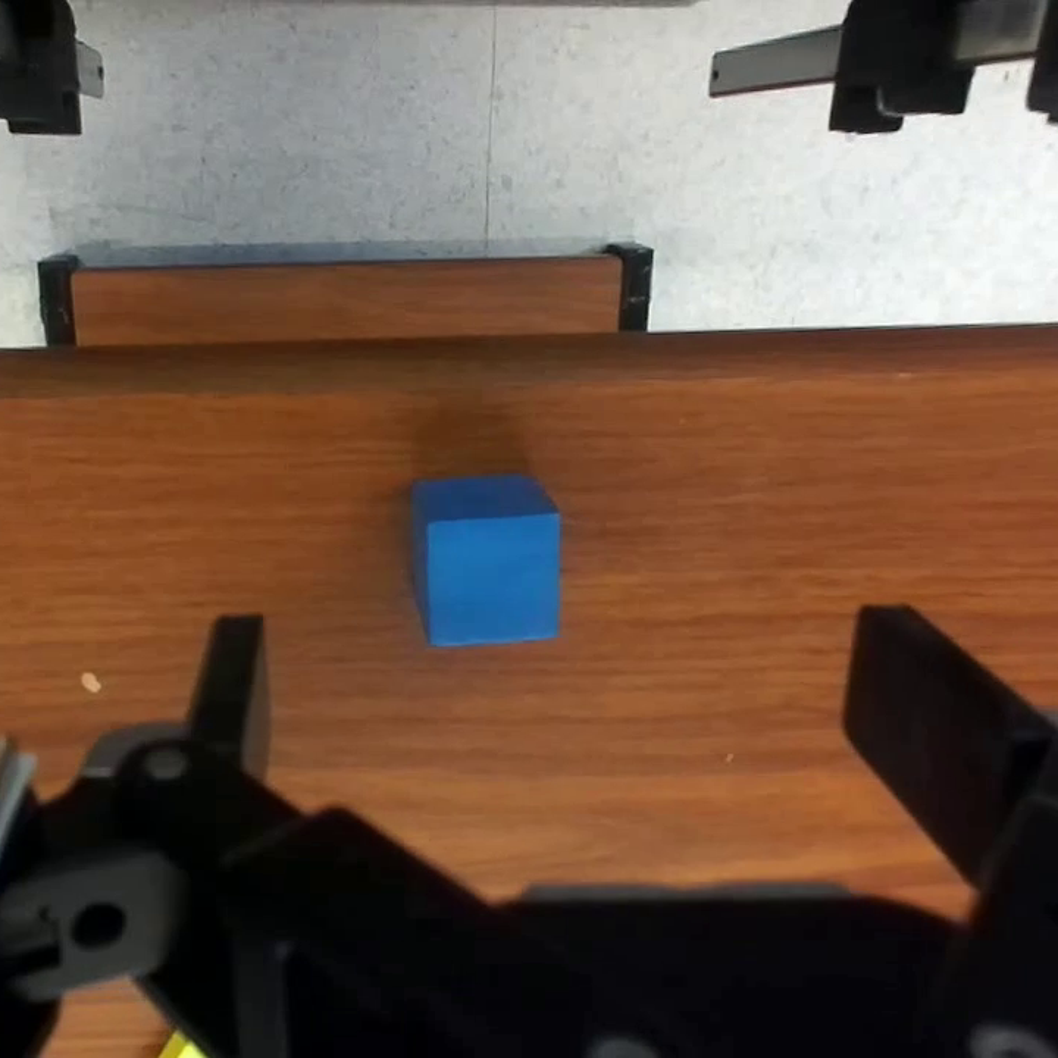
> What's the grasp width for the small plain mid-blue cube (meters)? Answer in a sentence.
Width-wise, the small plain mid-blue cube comes in at 0.031 meters.
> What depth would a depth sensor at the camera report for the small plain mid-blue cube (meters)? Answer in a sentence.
The estimated depth of the small plain mid-blue cube from the camera is 0.225 meters.
